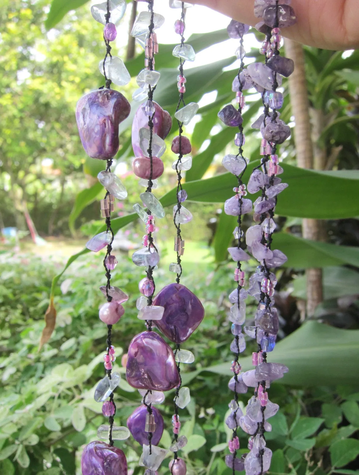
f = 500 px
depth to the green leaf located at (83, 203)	936 millimeters.
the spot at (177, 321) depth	504 millimeters.
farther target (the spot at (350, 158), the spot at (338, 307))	The spot at (350, 158).
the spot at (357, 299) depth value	972 millimeters.
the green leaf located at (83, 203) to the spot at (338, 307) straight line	502 millimeters.
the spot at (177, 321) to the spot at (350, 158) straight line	862 millimeters.
